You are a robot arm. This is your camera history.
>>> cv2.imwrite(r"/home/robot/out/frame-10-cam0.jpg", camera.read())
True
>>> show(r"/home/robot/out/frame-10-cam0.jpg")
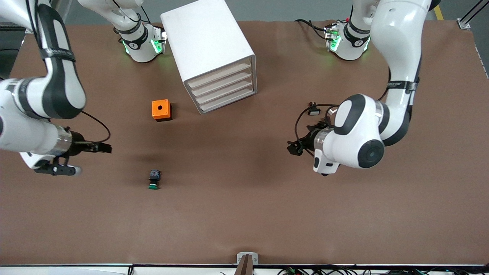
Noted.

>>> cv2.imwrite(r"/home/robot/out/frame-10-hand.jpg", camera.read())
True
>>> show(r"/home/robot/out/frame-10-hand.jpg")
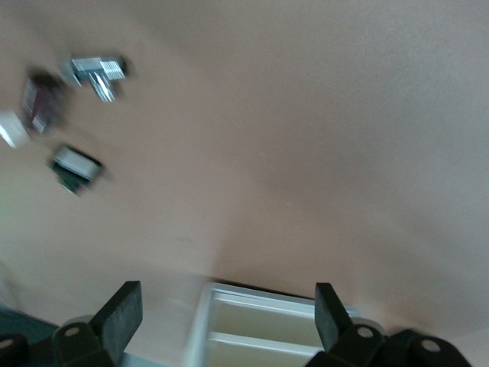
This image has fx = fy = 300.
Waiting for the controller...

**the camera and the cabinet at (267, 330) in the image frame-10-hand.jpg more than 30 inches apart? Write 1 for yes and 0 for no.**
0

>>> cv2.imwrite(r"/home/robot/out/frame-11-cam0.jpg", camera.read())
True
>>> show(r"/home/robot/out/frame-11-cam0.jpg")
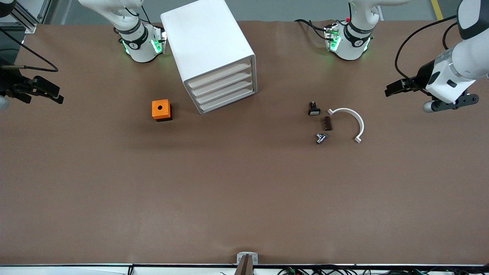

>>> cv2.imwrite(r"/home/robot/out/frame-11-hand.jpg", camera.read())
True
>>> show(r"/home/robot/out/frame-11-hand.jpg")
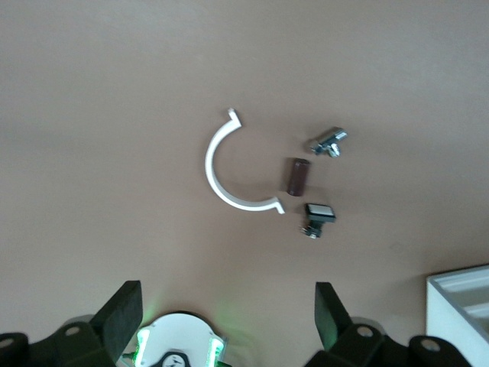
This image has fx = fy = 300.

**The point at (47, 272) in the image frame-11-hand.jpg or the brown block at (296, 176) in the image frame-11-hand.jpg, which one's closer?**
The brown block at (296, 176) in the image frame-11-hand.jpg

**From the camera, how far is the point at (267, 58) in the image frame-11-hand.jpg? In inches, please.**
17.7 inches

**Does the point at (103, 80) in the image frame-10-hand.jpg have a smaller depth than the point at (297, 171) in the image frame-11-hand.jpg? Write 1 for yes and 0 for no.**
1

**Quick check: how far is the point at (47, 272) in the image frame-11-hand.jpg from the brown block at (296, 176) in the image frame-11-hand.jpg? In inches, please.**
20.7 inches

